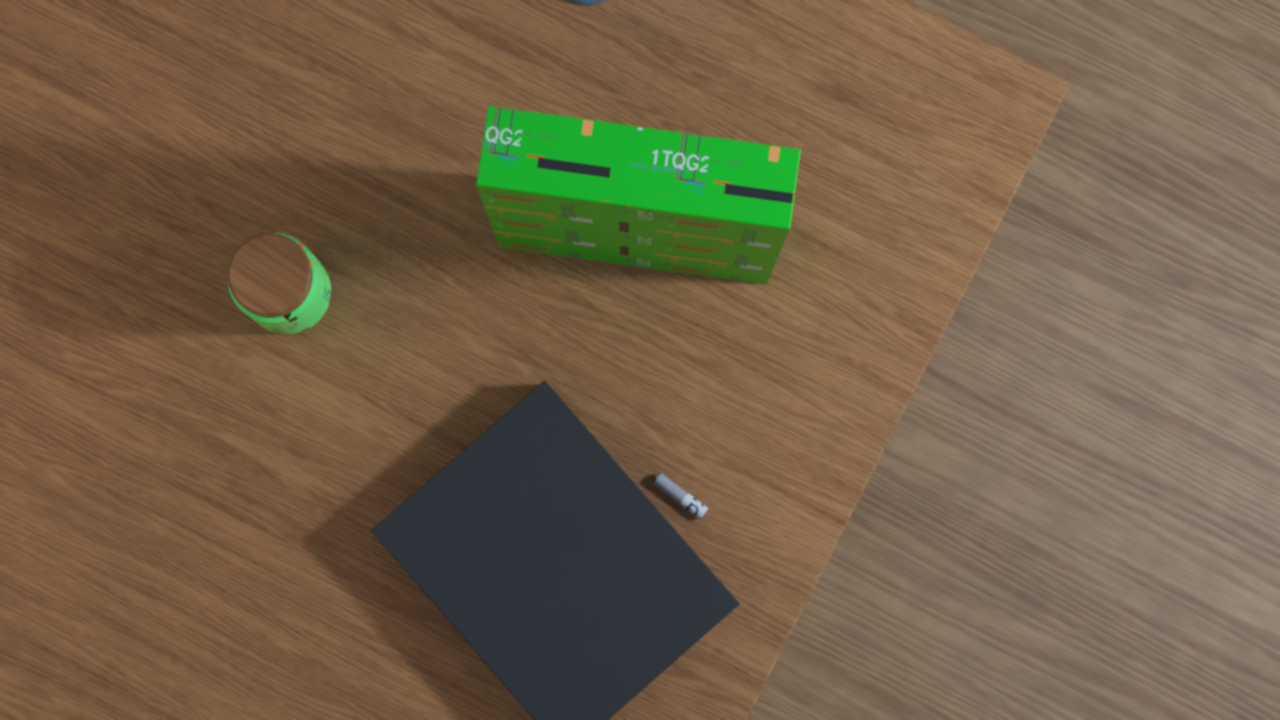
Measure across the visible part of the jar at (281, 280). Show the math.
Real span ≈ 6.2 cm
Edges: (247, 314), (310, 252)
Span in pixels = √((310 − 247)² + (314 − 252)²) = 88 px
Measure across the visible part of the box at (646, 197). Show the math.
Real span ≈ 20.2 cm
Edges: (478, 174), (790, 217)
Span in pixels = √((790 − 478)² + (217 − 174)²) = 315 px
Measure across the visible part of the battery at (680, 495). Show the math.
Real span ≈ 4.4 cm
Edges: (656, 477), (703, 513)
Span in pixels = √((703 − 656)² + (513 − 477)²) = 59 px
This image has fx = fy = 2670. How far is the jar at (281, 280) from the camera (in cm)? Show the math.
Depth = focal length × real span / span in pixels = 2670 × 6.2 / 88 = 188.1 cm
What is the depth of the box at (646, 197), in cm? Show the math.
Depth = focal length × real span / span in pixels = 2670 × 20.2 / 315 = 171.2 cm
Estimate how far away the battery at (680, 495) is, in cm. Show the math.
Depth = focal length × real span / span in pixels = 2670 × 4.4 / 59 = 199.1 cm
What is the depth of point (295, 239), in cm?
191.4
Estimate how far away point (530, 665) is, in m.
1.937
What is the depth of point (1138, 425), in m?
2.721
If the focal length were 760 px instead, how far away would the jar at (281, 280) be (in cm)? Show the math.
Depth = focal length × real span / span in pixels = 760 × 6.2 / 88 = 53.5 cm
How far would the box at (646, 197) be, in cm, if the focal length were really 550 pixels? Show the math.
Depth = focal length × real span / span in pixels = 550 × 20.2 / 315 = 35.3 cm
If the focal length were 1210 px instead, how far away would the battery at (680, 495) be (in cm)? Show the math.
Depth = focal length × real span / span in pixels = 1210 × 4.4 / 59 = 90.2 cm
